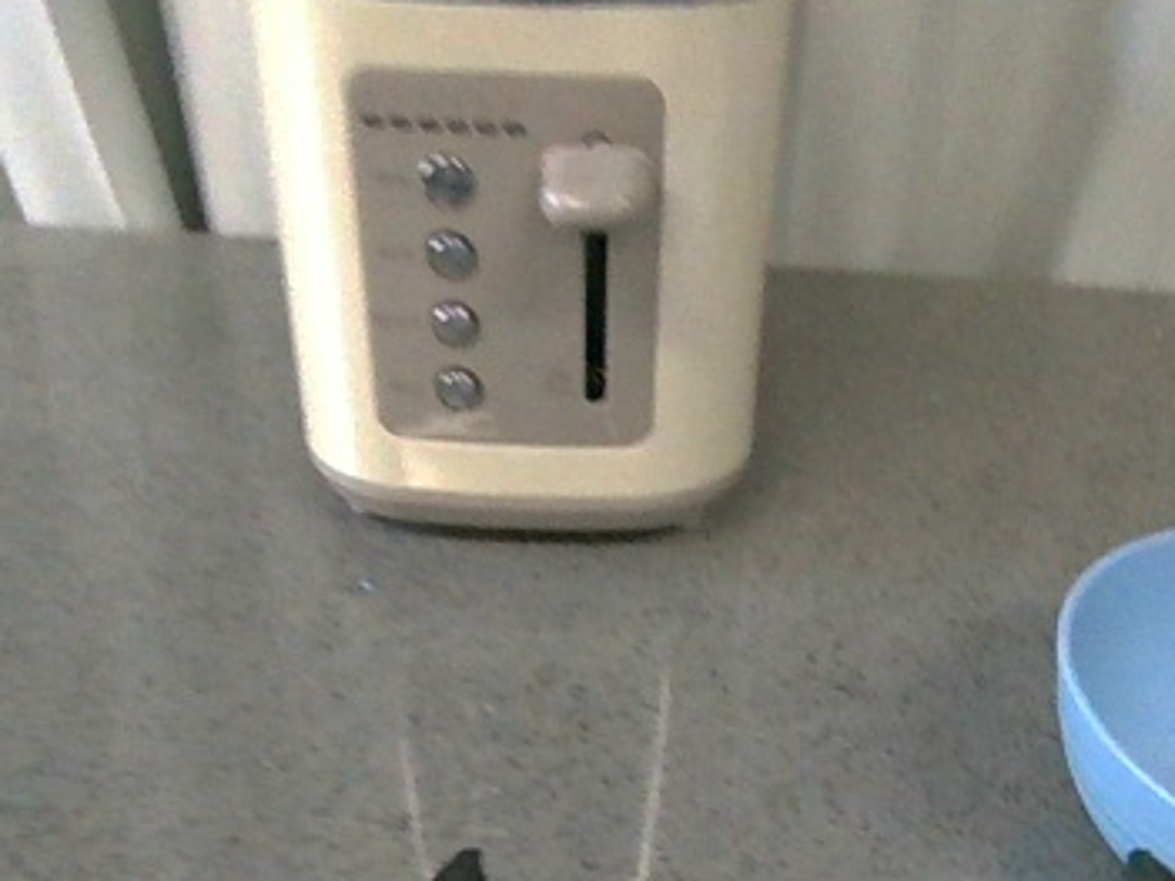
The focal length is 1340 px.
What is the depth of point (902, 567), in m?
0.44
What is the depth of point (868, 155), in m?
0.62
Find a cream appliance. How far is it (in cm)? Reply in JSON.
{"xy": [523, 35], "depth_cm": 34.3}
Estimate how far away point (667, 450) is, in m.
0.41
